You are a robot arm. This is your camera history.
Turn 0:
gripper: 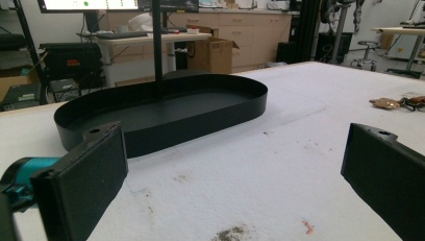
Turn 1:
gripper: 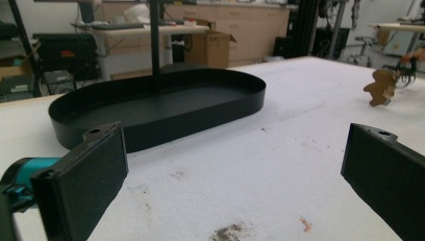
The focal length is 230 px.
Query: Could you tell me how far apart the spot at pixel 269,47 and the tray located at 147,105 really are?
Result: Roughly 360 cm.
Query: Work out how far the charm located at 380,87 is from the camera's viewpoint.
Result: Depth: 36 cm.
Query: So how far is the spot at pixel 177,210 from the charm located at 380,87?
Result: About 37 cm, straight-line.
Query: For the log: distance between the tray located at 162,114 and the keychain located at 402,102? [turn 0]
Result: Somewhere around 39 cm.
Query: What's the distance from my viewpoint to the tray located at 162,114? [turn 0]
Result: It's about 33 cm away.
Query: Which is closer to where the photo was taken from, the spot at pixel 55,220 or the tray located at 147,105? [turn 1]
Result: The spot at pixel 55,220 is in front.
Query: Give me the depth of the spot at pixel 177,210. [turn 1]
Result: Estimated at 16 cm.
